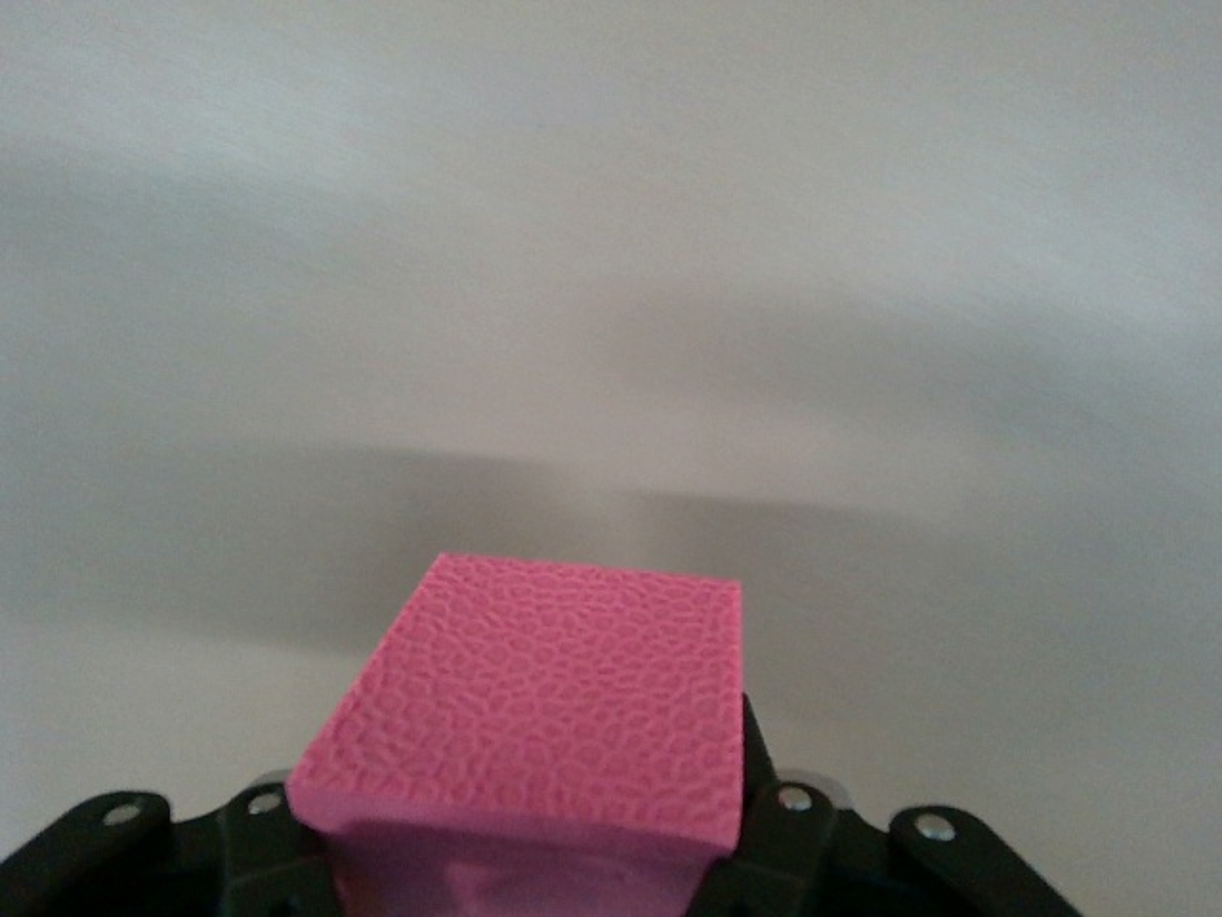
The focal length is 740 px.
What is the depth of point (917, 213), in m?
0.210
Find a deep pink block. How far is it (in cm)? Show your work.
Pixel: (531, 749)
Edges: (317, 736), (741, 736)
Size in the image = 741 - 317 = 424 px
Actual size ~ 6.1 cm
Depth = focal length * actual size / size in the image = 740 * 6.1 / 424 = 10.6 cm
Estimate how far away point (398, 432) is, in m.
0.231
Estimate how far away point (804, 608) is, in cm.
24.7
